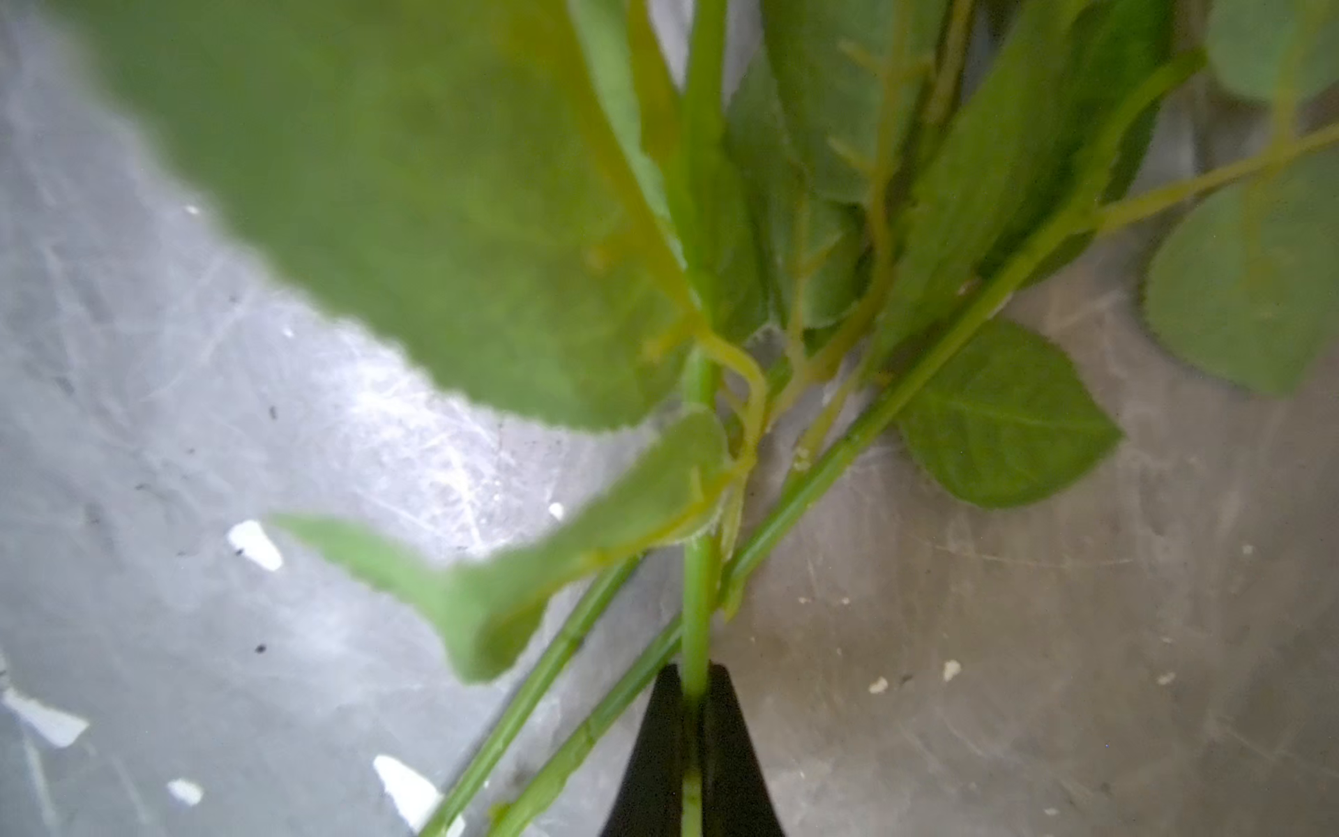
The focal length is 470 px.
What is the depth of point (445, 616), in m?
0.093
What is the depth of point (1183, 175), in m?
0.091
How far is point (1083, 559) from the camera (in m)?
0.109
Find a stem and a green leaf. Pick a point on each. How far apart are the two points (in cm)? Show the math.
Stem: pixel (607, 585), depth ≈ 9.6 cm
Green leaf: pixel (1006, 431), depth ≈ 9.4 cm
Difference in the image plane ≈ 8.5 cm
Depth difference = 9.6 - 9.4 = 0.2 cm
Distance = √(difference in the image plane² + depth difference²) = √(8.5² + 0.2²) = 8.5 cm
